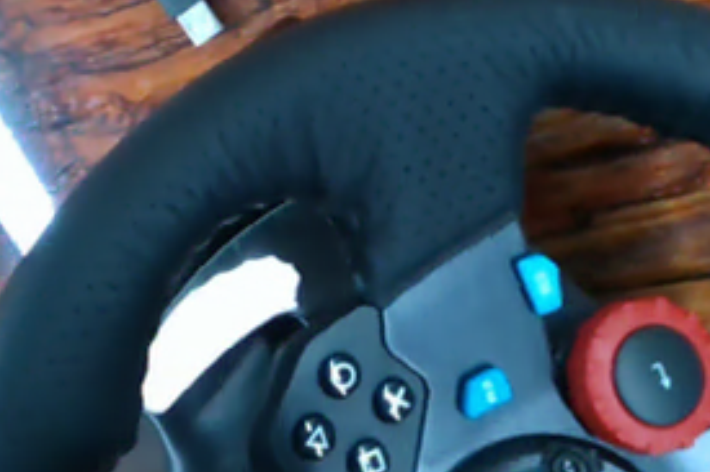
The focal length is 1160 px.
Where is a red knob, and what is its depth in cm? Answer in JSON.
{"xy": [644, 364], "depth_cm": 26.0}
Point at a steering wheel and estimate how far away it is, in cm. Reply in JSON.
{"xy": [362, 117], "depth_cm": 24.9}
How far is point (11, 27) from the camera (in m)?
0.438
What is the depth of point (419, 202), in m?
0.255
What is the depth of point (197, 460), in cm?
30.3
